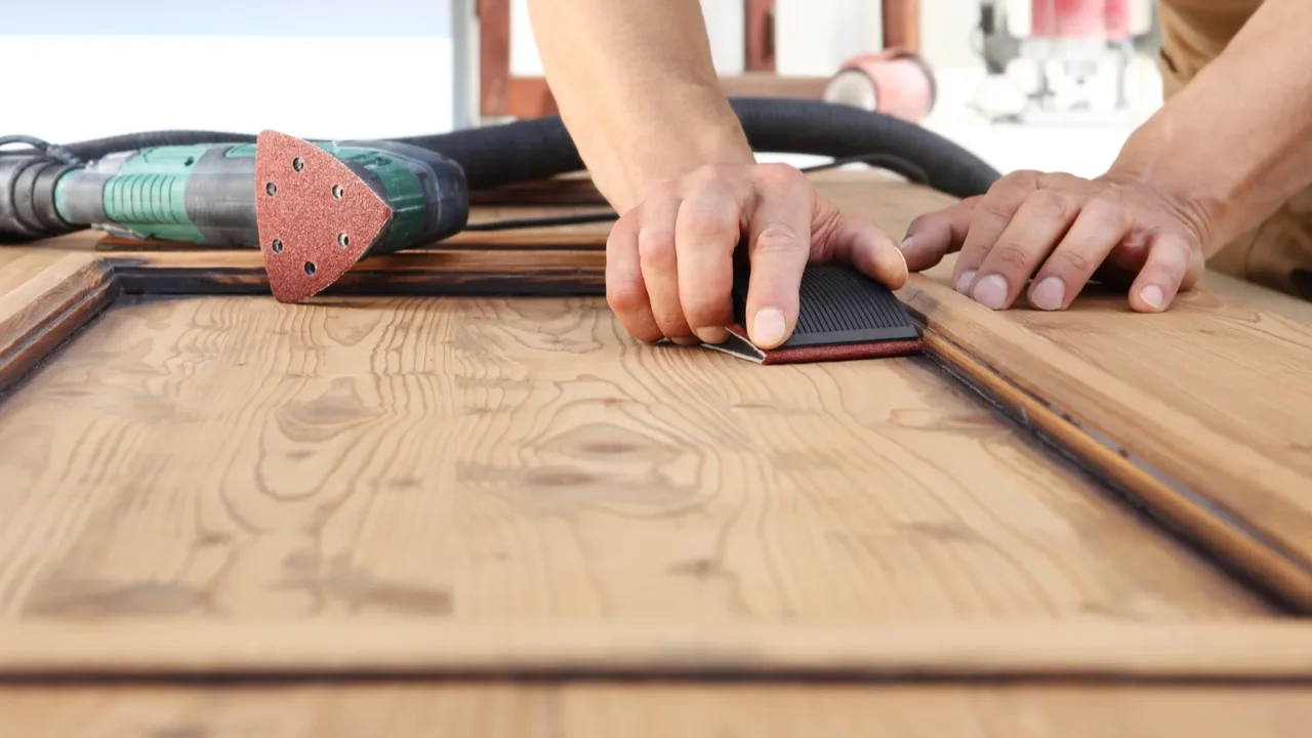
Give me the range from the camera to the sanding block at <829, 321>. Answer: 826 millimeters.
